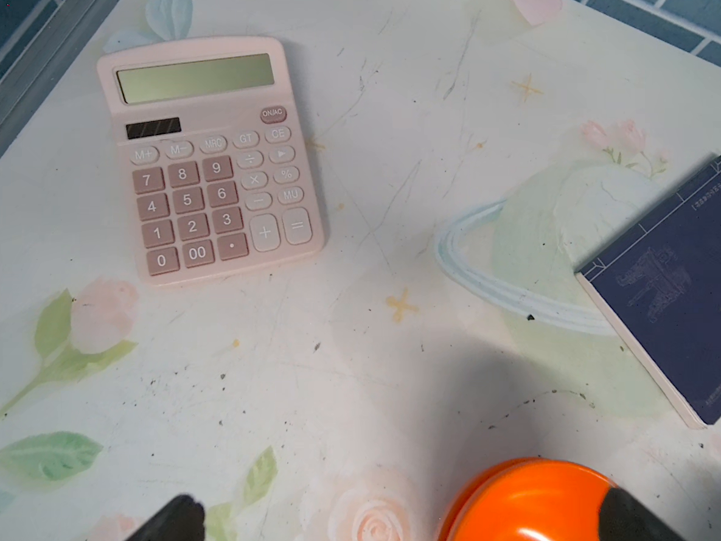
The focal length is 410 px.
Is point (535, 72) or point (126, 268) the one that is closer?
point (126, 268)

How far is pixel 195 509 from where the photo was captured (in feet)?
0.310

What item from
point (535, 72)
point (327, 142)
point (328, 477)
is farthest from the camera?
point (535, 72)

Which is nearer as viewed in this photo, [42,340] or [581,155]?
[42,340]

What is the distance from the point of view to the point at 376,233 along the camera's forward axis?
11.66 inches

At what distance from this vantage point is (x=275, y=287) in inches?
11.12

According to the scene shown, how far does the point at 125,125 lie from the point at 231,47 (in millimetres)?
83

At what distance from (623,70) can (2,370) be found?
0.517 m

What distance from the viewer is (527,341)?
283mm

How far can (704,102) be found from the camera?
1.148 ft

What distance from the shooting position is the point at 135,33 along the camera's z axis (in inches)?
12.91

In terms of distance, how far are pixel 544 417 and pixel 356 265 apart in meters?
0.162

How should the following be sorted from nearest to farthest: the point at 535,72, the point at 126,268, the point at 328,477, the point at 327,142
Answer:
the point at 328,477, the point at 126,268, the point at 327,142, the point at 535,72

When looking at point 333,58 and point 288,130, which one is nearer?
point 288,130

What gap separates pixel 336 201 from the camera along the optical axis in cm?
30.0

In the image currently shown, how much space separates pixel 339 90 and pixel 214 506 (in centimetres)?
28.0

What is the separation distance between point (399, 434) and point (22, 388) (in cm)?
22.4

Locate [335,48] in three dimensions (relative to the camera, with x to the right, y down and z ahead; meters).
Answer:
(-0.019, -0.170, 0.334)

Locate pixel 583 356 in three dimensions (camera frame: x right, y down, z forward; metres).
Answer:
(0.162, 0.059, 0.283)

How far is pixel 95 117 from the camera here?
0.308 m

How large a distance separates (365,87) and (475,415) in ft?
0.810

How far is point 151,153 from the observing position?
27.6cm

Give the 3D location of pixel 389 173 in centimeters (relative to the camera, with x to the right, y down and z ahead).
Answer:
(2.3, -6.9, 30.9)
